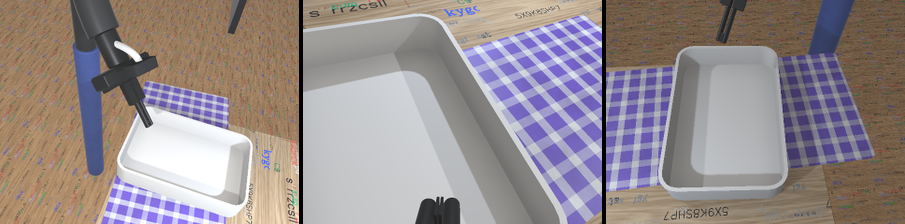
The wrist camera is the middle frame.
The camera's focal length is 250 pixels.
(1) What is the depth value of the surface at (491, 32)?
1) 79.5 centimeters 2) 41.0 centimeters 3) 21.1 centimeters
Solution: 2
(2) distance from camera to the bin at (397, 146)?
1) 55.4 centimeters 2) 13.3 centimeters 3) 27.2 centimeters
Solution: 3
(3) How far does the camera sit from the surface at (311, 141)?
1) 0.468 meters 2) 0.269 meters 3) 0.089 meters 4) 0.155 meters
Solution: 2
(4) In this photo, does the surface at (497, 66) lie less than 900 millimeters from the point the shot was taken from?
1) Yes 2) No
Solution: 1
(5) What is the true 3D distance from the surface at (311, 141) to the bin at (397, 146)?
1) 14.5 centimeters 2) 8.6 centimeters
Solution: 2
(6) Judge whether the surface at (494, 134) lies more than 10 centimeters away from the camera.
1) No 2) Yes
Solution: 2
